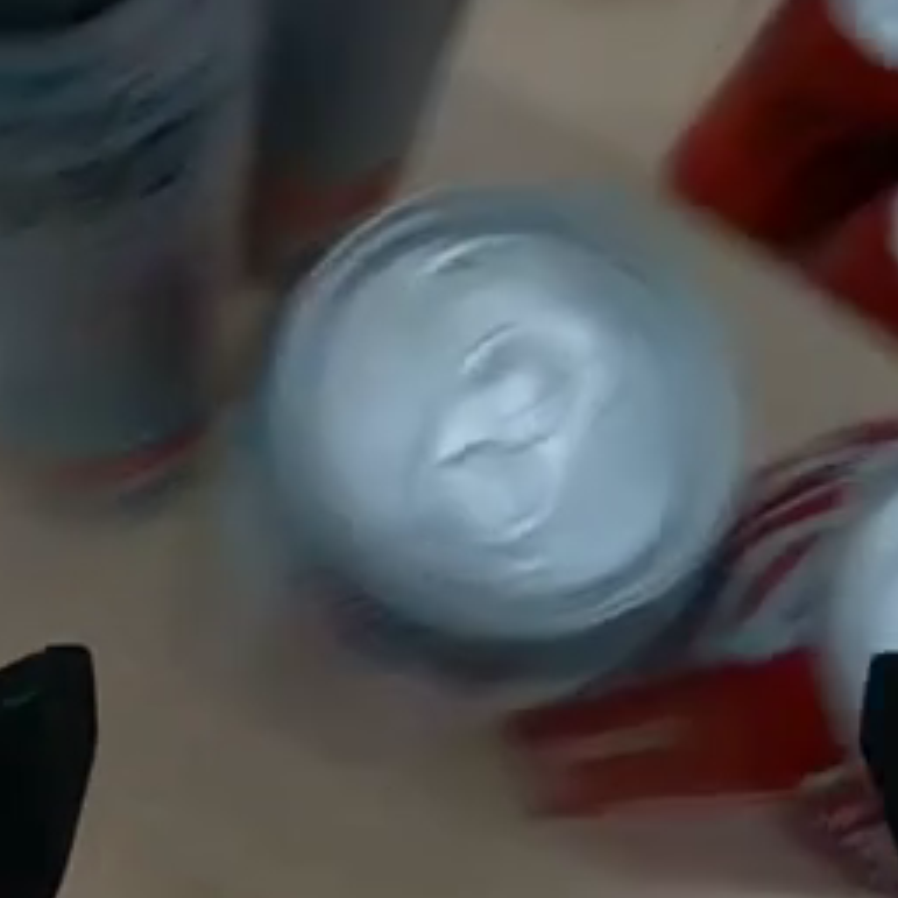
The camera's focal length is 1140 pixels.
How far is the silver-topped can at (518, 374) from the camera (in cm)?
13.8
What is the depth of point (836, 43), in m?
0.35
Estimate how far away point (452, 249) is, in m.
0.13
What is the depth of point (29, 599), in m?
0.23
